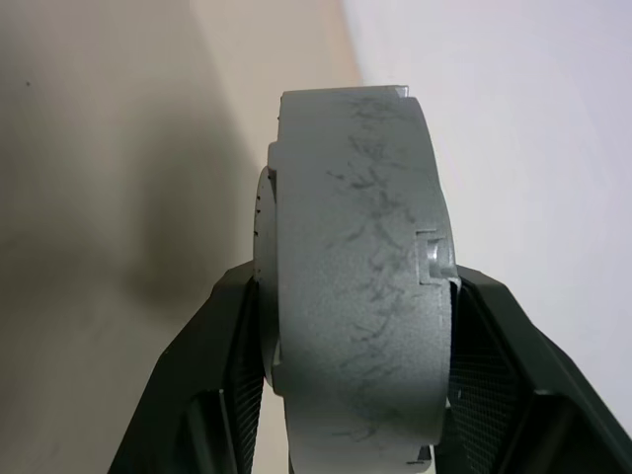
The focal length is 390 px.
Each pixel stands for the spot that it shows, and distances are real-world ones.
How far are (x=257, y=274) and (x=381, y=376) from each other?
0.108 ft

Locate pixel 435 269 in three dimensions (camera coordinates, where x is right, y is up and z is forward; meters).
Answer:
(0.021, -0.005, 0.068)

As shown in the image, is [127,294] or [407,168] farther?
[127,294]

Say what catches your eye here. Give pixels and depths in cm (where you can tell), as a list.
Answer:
- casing (355, 268): 6.7 cm
- lid (261, 223)

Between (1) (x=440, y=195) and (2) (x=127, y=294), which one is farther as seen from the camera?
(2) (x=127, y=294)

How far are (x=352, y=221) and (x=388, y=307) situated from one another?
1.6cm

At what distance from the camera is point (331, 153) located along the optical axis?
77 millimetres

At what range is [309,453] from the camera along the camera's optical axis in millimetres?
76

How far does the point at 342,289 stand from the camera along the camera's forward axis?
66 mm

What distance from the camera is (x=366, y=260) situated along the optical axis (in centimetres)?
6.7

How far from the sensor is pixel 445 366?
6.7cm

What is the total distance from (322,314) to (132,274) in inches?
2.88

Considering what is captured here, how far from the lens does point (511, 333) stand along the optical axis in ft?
0.211

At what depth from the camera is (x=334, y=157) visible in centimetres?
7.6

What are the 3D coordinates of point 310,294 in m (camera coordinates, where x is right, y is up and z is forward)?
(-0.001, -0.009, 0.066)

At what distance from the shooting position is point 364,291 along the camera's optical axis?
66mm

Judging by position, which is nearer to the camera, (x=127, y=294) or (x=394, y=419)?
(x=394, y=419)

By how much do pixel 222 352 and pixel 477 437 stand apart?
48mm
